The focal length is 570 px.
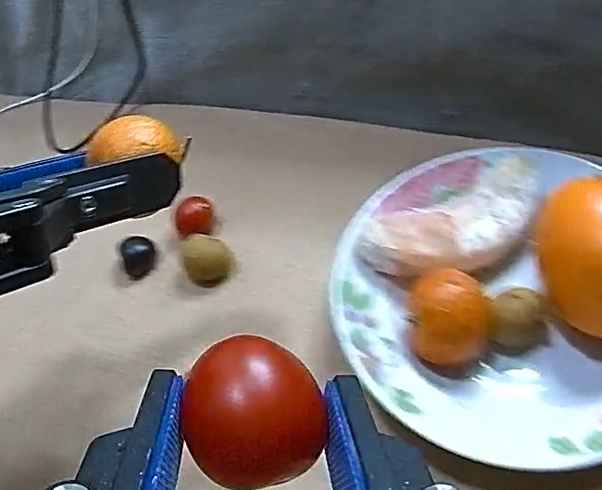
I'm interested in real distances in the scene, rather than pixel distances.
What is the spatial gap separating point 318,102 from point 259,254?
0.421 feet

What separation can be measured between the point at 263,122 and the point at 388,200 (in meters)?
0.144

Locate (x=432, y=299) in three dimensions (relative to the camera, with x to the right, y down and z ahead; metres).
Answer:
(0.054, 0.022, 0.230)

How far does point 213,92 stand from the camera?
41.3cm

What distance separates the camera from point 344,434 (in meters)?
0.099

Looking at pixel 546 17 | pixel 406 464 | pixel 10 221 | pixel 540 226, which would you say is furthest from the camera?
pixel 546 17

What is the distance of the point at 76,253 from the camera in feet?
1.111

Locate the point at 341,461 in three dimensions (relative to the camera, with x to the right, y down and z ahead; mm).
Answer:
(8, 39, 98)

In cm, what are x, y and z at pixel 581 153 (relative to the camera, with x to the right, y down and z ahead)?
(17.6, -5.6, 32.6)

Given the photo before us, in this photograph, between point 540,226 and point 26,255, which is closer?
point 26,255

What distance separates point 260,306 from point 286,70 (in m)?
0.168

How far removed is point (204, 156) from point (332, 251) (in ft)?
0.418

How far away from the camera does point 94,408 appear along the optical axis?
0.260 meters

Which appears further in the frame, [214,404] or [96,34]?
[96,34]

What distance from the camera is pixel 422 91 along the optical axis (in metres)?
0.344

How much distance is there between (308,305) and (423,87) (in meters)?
0.155

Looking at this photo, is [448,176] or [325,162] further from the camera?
[325,162]

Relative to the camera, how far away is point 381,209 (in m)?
0.285

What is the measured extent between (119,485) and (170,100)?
393 mm

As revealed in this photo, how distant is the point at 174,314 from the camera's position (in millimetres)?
296

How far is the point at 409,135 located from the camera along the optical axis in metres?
0.365

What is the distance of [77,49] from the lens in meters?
0.431

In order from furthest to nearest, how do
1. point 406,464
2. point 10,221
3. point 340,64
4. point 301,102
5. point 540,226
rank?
point 301,102 → point 340,64 → point 540,226 → point 10,221 → point 406,464
